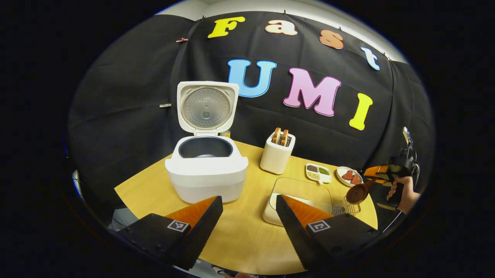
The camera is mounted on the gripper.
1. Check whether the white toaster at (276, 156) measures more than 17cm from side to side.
no
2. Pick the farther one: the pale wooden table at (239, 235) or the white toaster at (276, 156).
That's the white toaster.
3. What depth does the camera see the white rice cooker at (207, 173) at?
25.8cm or so.
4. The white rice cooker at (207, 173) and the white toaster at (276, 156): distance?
Best guess: 32.7cm.
